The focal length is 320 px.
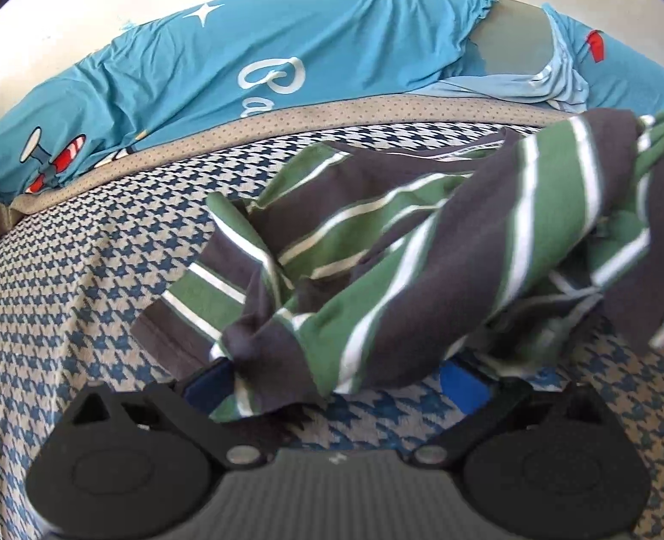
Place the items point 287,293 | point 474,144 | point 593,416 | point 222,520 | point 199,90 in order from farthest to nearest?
point 199,90
point 474,144
point 287,293
point 593,416
point 222,520

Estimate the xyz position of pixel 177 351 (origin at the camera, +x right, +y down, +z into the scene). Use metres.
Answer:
(-0.097, 0.050, 0.179)

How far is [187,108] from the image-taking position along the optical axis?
12.68 inches

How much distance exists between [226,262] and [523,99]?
1.277ft

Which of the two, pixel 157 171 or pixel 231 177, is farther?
pixel 157 171

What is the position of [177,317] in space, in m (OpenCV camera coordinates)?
(-0.104, 0.031, 0.194)

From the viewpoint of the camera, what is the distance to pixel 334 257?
0.200m

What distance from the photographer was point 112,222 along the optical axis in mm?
266

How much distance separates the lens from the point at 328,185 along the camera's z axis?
22.9 centimetres

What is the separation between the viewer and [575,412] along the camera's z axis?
68mm

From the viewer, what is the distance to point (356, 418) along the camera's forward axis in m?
0.152

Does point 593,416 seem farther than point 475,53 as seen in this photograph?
No

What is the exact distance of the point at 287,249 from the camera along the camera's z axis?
21.1cm

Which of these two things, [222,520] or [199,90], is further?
[199,90]

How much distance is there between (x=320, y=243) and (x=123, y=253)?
0.180 m

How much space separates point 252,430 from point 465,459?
0.120 metres

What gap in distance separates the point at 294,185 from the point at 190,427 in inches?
7.92

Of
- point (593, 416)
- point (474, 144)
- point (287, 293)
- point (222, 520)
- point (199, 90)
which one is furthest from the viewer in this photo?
point (199, 90)

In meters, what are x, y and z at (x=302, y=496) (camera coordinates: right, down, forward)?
(-0.006, 0.041, 0.047)

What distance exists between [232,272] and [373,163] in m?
0.136

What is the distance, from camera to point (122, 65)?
271 millimetres

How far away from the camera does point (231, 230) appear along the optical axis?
0.651 ft

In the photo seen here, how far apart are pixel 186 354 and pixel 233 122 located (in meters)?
0.262
